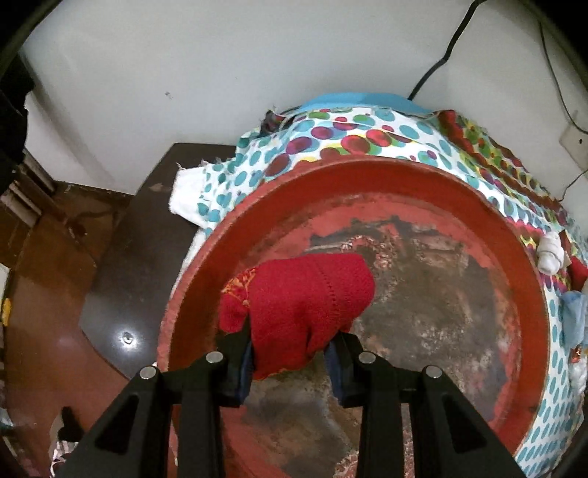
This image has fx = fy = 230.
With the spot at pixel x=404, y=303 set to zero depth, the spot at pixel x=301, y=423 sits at -3.1cm.
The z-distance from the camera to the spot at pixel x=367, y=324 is 14.7cm.
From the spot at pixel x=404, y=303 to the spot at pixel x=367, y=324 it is 3.4cm.
